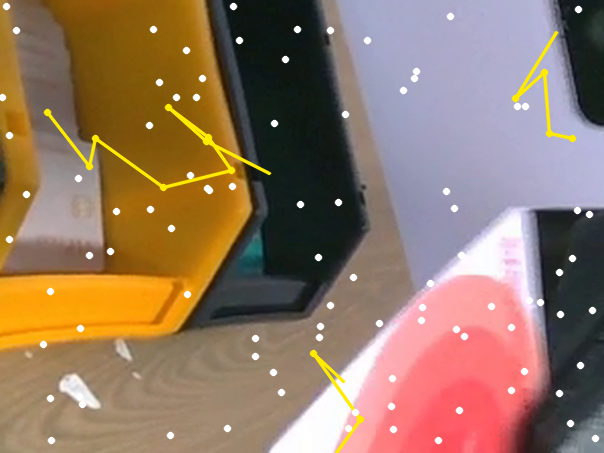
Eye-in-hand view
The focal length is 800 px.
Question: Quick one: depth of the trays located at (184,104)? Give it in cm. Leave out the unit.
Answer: 33.7

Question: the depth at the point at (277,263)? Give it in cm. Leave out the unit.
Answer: 44.1

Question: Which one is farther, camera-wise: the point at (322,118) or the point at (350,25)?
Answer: point at (350,25)

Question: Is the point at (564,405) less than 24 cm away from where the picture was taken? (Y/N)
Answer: Y

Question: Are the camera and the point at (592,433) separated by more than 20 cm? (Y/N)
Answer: N

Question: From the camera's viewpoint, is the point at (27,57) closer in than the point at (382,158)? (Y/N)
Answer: Y

